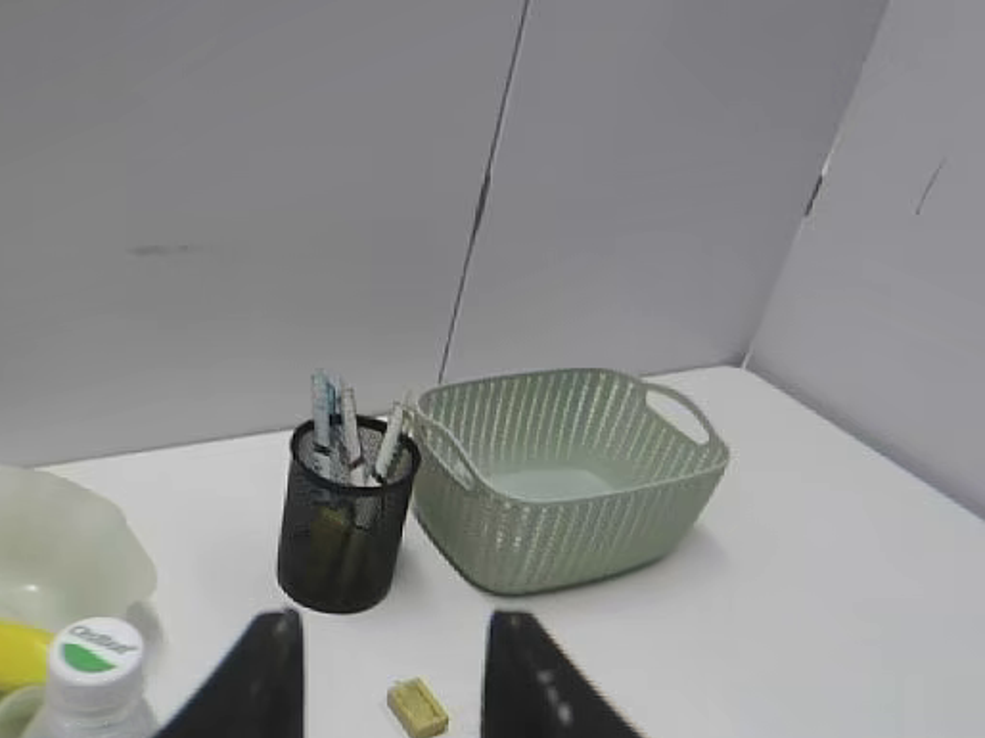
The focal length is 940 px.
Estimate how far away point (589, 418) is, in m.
0.75
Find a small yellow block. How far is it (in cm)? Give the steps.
Position in the image: (420, 714)
Edges: (397, 682), (435, 735)
Span in pixels = √((435 - 397)² + (735 - 682)²) = 65 px
Actual span ≈ 3.5 cm
Depth = focal length · actual span / span in pixels = 940 · 3.5 / 65 = 50.6 cm
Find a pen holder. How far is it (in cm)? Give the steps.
Position in the image: (340, 541)
Edges: (285, 512), (401, 529)
Span in pixels = √((401 - 285)² + (529 - 512)²) = 117 px
Actual span ≈ 7.2 cm
Depth = focal length · actual span / span in pixels = 940 · 7.2 / 117 = 57.8 cm
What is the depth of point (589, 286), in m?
0.84
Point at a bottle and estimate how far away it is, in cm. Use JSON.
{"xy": [92, 719], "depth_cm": 31.2}
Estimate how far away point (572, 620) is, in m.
0.62
